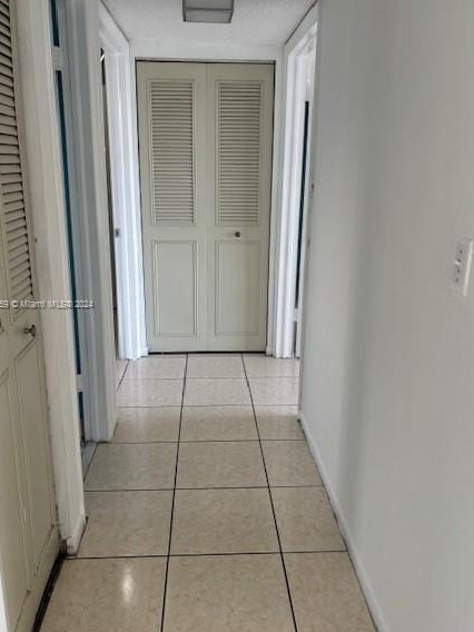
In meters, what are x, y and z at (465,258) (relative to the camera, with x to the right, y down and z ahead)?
(0.50, -0.13, 1.11)

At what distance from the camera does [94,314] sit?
258 centimetres

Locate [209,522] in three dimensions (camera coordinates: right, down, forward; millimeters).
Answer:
(-117, 879, 2183)

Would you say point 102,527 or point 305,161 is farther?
point 305,161

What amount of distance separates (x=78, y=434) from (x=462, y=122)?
1.72m

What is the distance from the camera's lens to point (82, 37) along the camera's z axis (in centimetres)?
229

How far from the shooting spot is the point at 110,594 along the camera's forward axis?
181 centimetres

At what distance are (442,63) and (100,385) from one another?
217 cm

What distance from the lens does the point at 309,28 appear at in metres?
2.74

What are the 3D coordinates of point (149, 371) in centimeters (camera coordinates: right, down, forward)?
(-65, 41, 378)

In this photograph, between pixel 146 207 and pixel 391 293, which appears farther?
pixel 146 207

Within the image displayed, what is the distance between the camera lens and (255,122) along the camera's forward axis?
3.63 meters

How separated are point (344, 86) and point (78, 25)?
48.7 inches

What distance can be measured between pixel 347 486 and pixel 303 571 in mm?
364

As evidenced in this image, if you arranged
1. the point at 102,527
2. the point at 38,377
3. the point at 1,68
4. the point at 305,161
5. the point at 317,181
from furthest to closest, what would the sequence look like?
the point at 305,161
the point at 317,181
the point at 102,527
the point at 38,377
the point at 1,68

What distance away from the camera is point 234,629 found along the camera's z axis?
1.68 metres

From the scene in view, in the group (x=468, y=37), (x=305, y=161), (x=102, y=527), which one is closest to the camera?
(x=468, y=37)

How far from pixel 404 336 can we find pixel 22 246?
119 cm

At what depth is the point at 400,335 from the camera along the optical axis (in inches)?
59.1

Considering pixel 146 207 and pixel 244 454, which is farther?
pixel 146 207

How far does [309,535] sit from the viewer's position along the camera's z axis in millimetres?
2115

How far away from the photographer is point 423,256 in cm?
134

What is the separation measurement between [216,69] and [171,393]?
227 cm
